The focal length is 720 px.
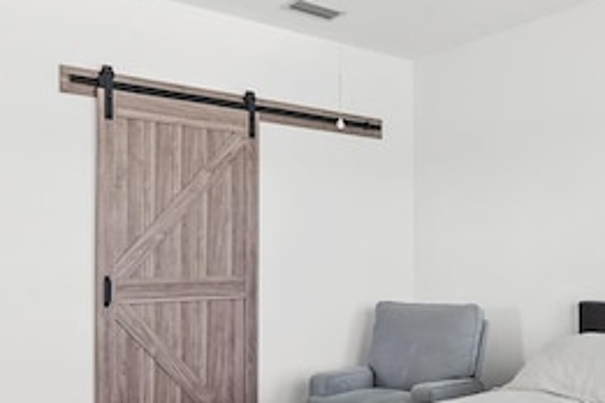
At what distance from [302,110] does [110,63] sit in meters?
1.17

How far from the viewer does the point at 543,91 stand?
411cm

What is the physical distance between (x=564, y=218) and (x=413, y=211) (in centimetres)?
139

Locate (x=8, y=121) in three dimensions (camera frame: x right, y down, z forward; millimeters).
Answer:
(-1372, -373, 3807)

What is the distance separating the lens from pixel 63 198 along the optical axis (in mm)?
3915

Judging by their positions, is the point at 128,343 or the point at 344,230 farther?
the point at 344,230

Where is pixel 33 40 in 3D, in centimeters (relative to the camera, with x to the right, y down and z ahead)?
(-128, -78, 389)

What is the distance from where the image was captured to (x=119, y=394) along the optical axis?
3.97 metres

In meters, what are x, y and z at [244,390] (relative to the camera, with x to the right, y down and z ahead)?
(-0.32, 1.12, 4.35)

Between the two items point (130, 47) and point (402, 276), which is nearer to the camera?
point (130, 47)

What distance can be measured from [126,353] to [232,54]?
5.90 feet

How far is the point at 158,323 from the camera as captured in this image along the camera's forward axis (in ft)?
13.5

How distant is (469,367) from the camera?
13.0 feet

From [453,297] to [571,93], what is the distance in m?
1.56

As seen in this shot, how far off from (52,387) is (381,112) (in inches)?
104

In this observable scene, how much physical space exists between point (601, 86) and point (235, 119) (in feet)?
6.88

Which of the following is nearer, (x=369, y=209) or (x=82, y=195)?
(x=82, y=195)

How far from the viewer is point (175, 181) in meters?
4.20

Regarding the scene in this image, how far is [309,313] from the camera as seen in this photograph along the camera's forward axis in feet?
15.2

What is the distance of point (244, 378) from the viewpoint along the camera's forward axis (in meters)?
4.37

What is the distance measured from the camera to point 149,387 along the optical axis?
4070mm
